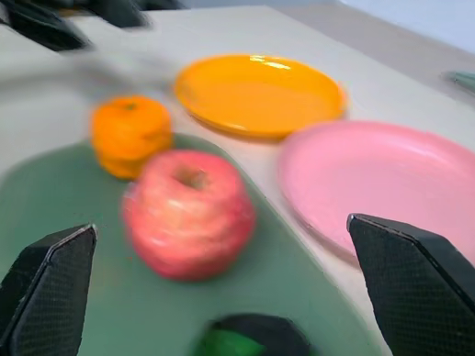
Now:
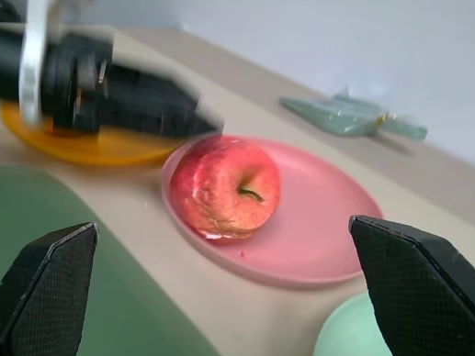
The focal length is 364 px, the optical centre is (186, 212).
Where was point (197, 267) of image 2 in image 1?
[335, 234]
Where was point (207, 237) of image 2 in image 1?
moved
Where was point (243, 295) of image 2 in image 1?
hidden
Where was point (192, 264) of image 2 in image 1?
[331, 231]
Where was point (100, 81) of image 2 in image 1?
moved
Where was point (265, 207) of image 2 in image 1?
moved
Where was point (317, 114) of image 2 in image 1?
out of view
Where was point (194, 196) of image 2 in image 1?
moved
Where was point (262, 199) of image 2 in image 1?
moved
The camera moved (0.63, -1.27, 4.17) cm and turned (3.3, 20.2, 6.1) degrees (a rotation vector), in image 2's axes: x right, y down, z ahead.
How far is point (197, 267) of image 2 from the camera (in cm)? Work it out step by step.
In image 1: (335, 234)
Lens distortion: small
Without the rotation = (335, 234) rotated by (-3.3, -20.2, -6.1) degrees = (202, 245)
Disparity in y = 245 - 267 = -22 px
Pixels from centre = 245 - 212 = 33 px
Depth = (focal length × move down - pixels from centre × move ahead) / disparity = (364 × (-1.27) - 33 × 4.17) / (-22) = (-462.28 - 137.61) / (-22) = -599.89 / (-22) = 27.3 cm
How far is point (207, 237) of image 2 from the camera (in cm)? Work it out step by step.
In image 1: it moved, so can't triangulate
Depth by eye ≈ 25.8 cm
